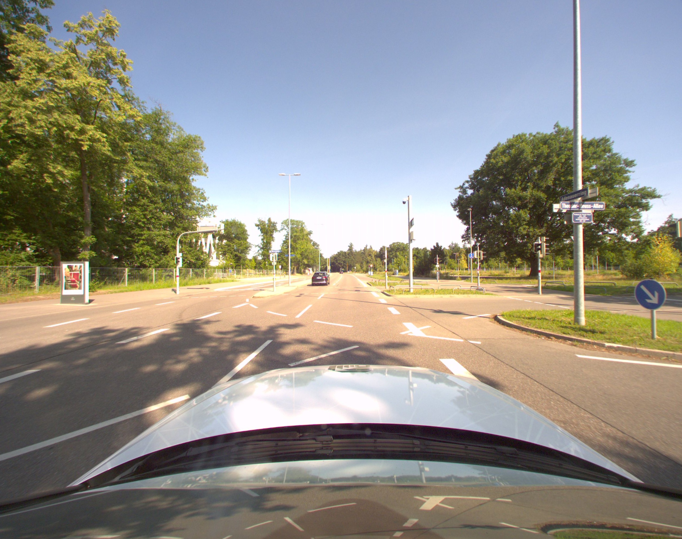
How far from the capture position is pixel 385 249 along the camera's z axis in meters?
21.4

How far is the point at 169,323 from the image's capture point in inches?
323

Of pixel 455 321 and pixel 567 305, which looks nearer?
pixel 455 321

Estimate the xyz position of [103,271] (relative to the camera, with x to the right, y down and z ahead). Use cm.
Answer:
(-2378, 32, 2507)

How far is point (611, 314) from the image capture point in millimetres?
7818

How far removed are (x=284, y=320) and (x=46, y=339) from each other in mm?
5939

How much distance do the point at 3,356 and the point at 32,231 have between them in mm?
23323

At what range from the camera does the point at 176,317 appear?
9.27 metres

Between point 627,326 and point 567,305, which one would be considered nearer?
point 627,326

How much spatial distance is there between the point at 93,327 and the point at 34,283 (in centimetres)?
1873

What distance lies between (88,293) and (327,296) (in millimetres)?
13648

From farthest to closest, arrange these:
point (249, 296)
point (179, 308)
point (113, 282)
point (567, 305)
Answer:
point (113, 282)
point (249, 296)
point (179, 308)
point (567, 305)

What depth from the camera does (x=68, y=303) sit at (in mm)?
14395

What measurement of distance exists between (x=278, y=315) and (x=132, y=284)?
2645cm

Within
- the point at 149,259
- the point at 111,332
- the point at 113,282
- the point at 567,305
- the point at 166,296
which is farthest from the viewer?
the point at 149,259

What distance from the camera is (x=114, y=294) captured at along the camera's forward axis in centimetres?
1975

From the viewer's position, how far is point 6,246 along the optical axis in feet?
59.7

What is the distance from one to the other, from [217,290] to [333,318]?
22.1 metres

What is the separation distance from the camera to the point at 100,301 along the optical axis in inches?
627

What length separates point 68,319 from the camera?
9.82 m

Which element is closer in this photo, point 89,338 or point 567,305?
point 89,338

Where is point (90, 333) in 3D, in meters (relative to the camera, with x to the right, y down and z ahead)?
(-7.12, 1.79, 7.12)

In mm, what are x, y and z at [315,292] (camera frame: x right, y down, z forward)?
(-2319, 1835, 19854)
